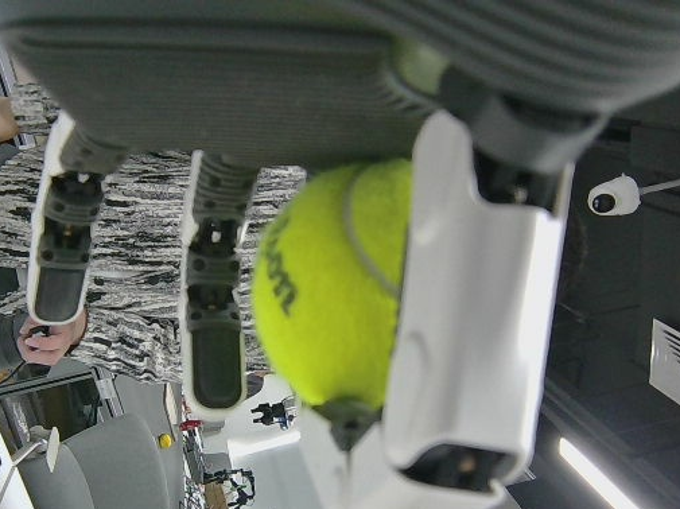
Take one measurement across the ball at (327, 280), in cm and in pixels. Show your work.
Physical size ≈ 4.1 cm
Endpoints: (313, 408), (340, 167)
Size in the image = √((340 − 313)² + (408 − 167)²) = 243 px
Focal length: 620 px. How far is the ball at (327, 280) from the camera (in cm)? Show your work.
Depth = focal length × physical size / size in the image = 620 × 4.1 / 243 = 10.5 cm
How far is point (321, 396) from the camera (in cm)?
10.5
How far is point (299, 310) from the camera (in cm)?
10.5
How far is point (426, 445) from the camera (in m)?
0.073
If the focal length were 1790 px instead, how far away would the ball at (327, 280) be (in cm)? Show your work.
Depth = focal length × physical size / size in the image = 1790 × 4.1 / 243 = 30.2 cm
